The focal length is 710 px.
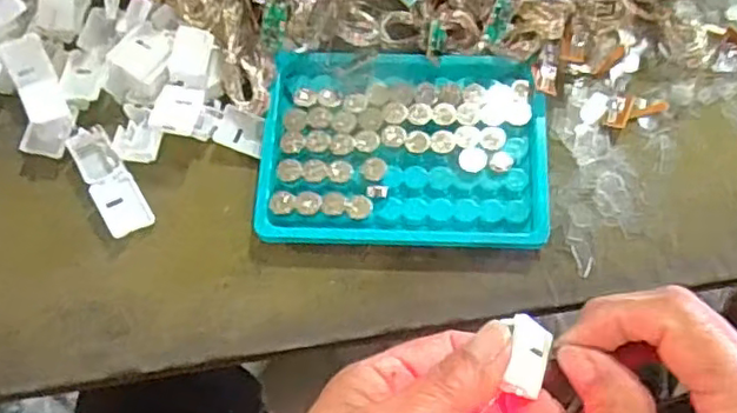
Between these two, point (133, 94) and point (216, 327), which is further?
point (133, 94)

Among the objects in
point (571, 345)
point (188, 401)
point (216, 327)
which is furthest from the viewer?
point (188, 401)

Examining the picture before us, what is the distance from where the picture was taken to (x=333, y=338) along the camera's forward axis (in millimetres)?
313

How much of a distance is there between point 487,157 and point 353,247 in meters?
0.07

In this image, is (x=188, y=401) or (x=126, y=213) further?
(x=188, y=401)

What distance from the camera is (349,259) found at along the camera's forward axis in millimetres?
321

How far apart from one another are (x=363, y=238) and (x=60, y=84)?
160 mm

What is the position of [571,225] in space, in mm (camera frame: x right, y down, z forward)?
(92, 9, 319)

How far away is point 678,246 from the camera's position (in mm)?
313

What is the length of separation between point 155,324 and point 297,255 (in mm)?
67

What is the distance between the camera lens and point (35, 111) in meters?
0.33

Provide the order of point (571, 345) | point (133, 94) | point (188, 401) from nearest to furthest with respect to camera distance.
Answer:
1. point (571, 345)
2. point (133, 94)
3. point (188, 401)

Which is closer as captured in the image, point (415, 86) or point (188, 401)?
point (415, 86)

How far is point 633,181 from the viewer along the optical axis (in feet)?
1.07

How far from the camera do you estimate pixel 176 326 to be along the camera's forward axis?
30.9 cm

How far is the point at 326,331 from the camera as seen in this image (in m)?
0.31

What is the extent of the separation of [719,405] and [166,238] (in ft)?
0.77

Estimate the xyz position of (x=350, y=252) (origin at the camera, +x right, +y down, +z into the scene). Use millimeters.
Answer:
(-8, 21, 323)

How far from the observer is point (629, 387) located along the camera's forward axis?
0.24m

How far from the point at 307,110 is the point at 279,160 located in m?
0.03

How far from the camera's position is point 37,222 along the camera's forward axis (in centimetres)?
33.4

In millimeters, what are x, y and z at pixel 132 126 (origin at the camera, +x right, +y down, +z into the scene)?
(-111, -38, 342)
